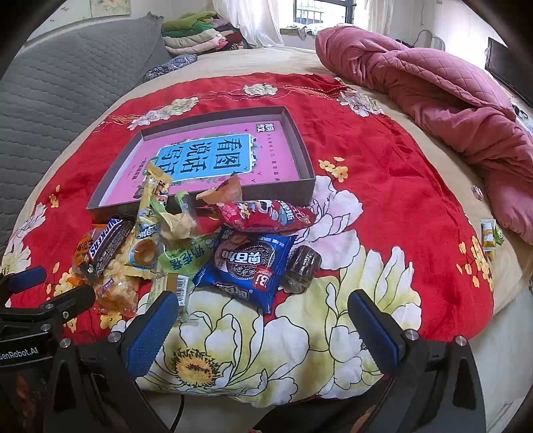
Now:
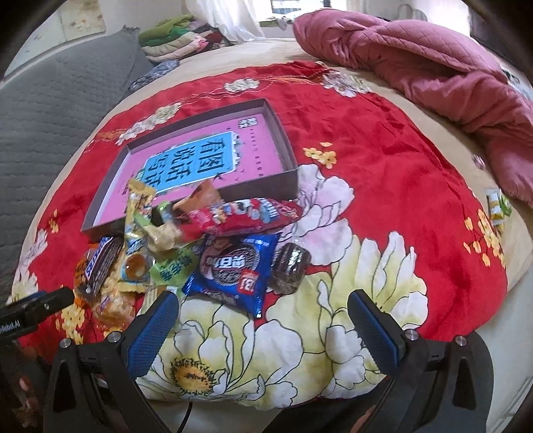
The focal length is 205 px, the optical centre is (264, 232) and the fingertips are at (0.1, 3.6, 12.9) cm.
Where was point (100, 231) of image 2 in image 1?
[107, 212]
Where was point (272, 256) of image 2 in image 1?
[287, 256]
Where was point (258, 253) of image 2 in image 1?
[274, 252]
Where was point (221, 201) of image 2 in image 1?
[241, 198]
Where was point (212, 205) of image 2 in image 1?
[236, 200]
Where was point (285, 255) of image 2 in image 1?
[300, 257]
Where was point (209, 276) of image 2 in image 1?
[223, 269]
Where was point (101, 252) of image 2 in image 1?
[109, 233]
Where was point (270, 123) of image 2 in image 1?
[288, 131]
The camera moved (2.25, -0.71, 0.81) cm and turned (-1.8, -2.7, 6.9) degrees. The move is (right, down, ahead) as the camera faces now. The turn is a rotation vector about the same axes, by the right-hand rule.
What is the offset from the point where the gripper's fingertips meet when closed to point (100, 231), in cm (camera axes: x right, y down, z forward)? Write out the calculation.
Same point in image 1: (107, 212)
Lens distortion: too large to triangulate
Depth by eye ≈ 20.8 cm
Right of the camera ≈ -21.7 cm
Down from the camera ≈ -0.2 cm
From the fingertips = (right, down, depth) − fingertips = (-21.7, -0.2, 20.8) − (0.1, 3.6, 12.9) = (-21.8, -3.8, 7.9) cm
Would the fingertips close on that exact spot? no
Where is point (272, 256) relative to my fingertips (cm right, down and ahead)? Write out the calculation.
Same point in image 1: (287, 256)
Lens distortion: small
Corrected for the turn = (287, 256) rotated by (1.8, 2.7, -6.9) degrees = (299, 246)
Disparity in x = 299 − 272 = 27 px
Pixels from centre = 299 − 264 = 35 px
Depth = (focal length × move right − pixels from centre × move ahead) / disparity = (205 × 2.25 − 35 × 0.81) / 27 = (461.25 − 28.35) / 27 = 432.9 / 27 = 16.0 cm
Right of the camera = (x − centre x) × depth / focal length = (272 − 264) × 16.0 / 205 = 0.6 cm
Down from the camera = (y − centre y) × depth / focal length = (256 − 232) × 16.0 / 205 = 1.9 cm
From the fingertips = (right, down, depth) − fingertips = (0.6, 1.9, 16.0) − (0.1, 3.6, 12.9) = (0.5, -1.7, 3.1) cm
Would the fingertips close on that exact spot? no
